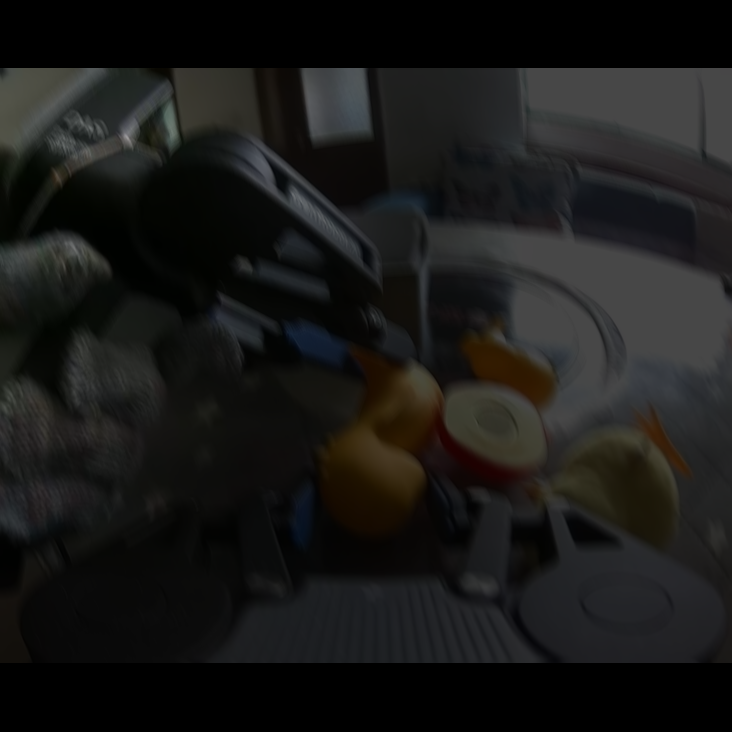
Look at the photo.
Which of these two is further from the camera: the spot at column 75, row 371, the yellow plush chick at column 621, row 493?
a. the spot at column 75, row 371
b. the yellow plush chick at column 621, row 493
b
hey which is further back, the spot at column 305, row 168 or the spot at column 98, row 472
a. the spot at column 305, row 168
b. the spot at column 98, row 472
a
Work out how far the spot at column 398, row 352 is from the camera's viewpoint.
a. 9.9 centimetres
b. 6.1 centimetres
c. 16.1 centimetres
c
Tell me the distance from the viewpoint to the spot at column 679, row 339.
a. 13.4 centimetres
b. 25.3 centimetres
b
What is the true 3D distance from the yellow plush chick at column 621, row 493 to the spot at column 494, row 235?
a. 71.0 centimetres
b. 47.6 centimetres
b
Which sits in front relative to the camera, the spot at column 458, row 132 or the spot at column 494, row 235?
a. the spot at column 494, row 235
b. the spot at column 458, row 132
a
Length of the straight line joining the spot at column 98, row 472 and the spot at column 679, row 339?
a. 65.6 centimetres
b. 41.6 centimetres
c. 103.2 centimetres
b
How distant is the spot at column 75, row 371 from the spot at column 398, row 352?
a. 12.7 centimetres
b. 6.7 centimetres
a
